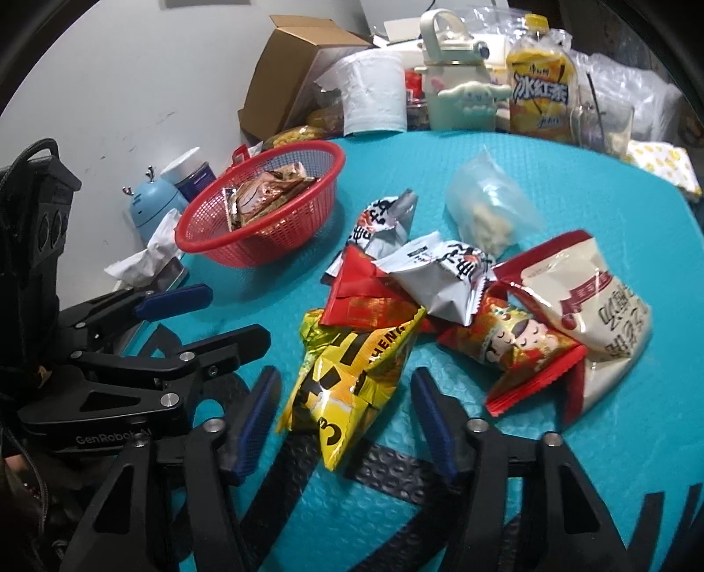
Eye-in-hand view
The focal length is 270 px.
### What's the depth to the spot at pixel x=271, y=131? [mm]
423 millimetres

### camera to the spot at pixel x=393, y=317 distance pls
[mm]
140 millimetres

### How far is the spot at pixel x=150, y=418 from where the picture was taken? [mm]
68 millimetres

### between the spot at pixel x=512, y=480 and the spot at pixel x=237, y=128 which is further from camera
the spot at pixel x=237, y=128

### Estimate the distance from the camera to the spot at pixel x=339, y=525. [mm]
100 millimetres

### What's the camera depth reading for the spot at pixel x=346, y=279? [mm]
151 millimetres

